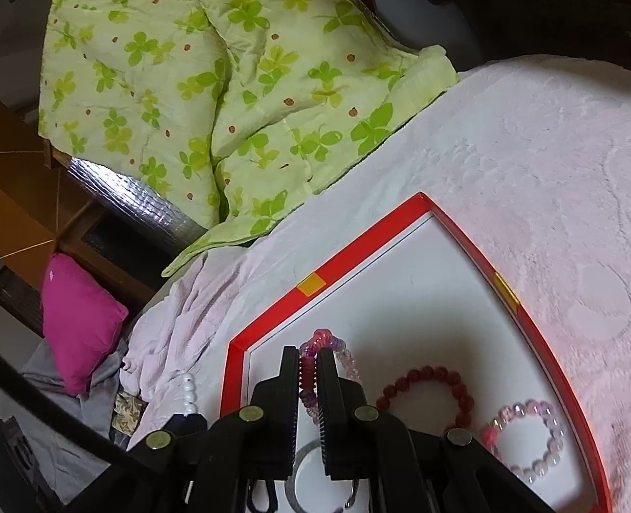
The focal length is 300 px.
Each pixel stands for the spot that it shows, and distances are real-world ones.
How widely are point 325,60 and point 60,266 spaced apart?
932 millimetres

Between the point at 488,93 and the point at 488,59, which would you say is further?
the point at 488,59

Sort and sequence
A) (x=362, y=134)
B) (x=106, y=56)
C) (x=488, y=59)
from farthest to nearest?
(x=488, y=59) > (x=106, y=56) > (x=362, y=134)

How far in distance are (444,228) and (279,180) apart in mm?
429

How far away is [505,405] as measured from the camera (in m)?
0.125

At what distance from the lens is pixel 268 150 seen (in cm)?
63.8

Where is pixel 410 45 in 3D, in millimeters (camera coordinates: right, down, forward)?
(257, -566, 626)

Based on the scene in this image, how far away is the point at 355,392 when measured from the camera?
9.1 centimetres

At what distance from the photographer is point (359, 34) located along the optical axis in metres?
0.532

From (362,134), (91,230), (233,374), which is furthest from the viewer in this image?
(91,230)

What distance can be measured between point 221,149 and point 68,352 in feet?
2.436

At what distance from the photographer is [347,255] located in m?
0.279

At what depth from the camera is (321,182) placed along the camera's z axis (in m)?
0.499

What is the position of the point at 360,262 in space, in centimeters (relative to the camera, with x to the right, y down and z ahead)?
(4.3, 0.6, 28.2)

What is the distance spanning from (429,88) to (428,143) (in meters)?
0.137

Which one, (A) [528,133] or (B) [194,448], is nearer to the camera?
(B) [194,448]

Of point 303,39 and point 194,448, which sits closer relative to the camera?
point 194,448

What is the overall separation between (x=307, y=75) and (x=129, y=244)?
2.658ft

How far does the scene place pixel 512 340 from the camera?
0.145m

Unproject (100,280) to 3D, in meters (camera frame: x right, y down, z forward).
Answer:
(-0.680, 0.065, 0.775)

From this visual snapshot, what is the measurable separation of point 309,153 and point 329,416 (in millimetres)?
567

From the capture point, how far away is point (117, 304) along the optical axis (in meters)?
0.697

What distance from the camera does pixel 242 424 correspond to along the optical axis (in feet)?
0.227
